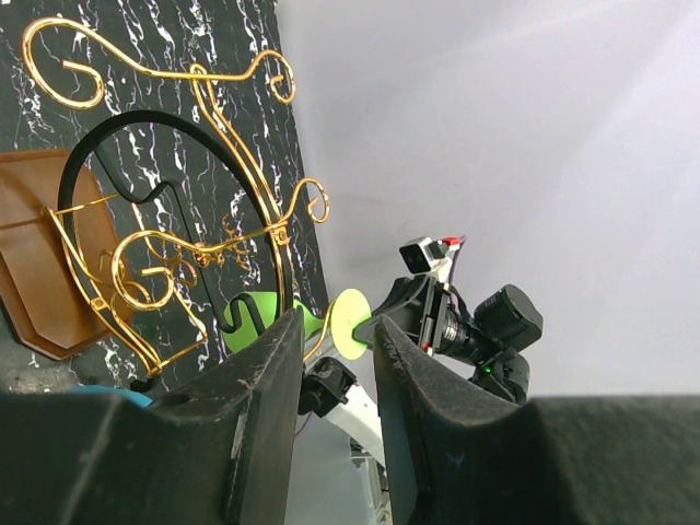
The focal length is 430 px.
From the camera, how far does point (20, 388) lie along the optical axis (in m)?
0.42

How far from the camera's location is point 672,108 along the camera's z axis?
2.112ft

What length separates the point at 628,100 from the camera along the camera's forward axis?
66.7cm

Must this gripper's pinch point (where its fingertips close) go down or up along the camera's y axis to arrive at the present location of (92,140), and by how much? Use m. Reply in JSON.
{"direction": "up", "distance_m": 0.132}

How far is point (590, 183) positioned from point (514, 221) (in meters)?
0.14

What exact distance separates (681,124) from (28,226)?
87.7cm

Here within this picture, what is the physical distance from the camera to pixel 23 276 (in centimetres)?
41.9

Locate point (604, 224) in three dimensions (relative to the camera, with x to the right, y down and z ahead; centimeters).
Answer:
(44.2, -6.9, 71.6)

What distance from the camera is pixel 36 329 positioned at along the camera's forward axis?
1.395 ft

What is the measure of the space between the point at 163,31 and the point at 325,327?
51.1cm

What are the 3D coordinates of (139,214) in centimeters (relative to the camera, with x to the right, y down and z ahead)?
(-26.6, -6.6, 55.8)

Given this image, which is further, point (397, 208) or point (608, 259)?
point (397, 208)

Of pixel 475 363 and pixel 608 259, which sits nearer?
pixel 475 363

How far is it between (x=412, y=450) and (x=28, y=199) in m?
0.50

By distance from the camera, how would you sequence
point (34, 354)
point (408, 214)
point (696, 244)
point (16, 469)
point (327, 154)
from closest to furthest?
point (16, 469) → point (34, 354) → point (696, 244) → point (408, 214) → point (327, 154)

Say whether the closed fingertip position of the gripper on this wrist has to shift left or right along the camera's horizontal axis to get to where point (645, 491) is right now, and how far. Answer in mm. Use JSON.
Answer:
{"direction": "right", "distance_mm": 22}

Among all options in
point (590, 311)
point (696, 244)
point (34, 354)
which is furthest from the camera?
point (590, 311)

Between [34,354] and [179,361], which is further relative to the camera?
[179,361]

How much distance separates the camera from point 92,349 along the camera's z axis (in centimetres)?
48.6

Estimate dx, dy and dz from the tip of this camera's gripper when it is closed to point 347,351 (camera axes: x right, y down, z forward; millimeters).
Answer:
(7, 72, 302)

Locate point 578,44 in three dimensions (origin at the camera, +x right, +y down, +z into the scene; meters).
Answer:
(0.382, -0.359, 0.686)

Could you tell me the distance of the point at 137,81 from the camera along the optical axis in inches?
22.61

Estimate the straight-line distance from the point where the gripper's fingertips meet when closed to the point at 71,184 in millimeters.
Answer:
393

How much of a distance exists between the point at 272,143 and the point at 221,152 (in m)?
0.53

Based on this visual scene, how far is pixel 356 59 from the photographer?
86.9 centimetres

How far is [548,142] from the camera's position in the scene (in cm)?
73.1

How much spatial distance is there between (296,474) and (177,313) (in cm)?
40.8
